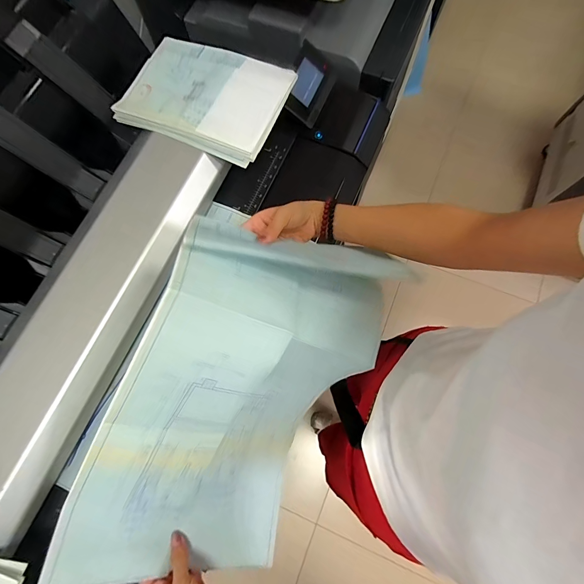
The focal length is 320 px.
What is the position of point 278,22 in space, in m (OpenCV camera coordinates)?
(-0.034, -0.690, 0.826)

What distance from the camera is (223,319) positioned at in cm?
33.8

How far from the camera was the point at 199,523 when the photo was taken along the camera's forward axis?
1.554ft

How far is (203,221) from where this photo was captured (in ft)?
1.424

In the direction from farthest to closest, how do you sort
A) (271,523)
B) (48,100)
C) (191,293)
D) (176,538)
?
(48,100) > (271,523) > (176,538) > (191,293)

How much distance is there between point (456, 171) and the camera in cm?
187.3

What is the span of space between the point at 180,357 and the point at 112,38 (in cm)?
76.6

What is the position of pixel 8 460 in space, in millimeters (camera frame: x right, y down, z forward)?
(-490, 291, 559)

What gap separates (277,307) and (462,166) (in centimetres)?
191.0

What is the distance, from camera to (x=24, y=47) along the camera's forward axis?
0.580 m

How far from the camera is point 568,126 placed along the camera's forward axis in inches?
52.66

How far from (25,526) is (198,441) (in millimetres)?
341

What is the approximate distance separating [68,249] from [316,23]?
0.812m

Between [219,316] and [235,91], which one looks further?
[235,91]

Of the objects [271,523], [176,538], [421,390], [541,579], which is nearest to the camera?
[541,579]

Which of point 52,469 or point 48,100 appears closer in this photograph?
point 52,469

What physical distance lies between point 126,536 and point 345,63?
1.031 m

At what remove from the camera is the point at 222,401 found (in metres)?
0.391

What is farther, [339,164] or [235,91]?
[339,164]

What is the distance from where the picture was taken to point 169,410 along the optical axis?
0.376 metres

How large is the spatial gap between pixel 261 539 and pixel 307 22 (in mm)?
1125

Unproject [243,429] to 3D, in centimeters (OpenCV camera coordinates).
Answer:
(-7.2, 20.3, 47.8)

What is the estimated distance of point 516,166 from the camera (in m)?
1.748
